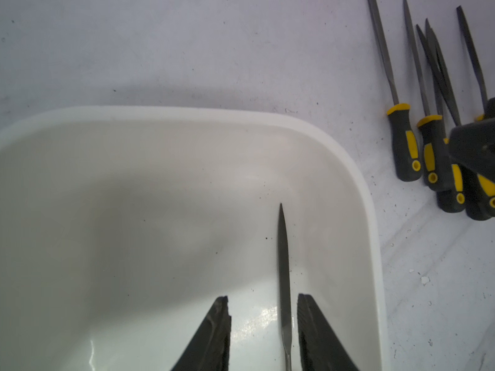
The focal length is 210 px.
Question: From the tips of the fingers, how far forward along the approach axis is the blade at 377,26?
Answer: 165 millimetres

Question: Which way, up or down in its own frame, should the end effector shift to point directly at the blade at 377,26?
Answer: up

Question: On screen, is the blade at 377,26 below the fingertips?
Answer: no

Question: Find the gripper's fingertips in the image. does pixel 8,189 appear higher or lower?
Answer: higher

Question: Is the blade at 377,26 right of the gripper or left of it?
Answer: right

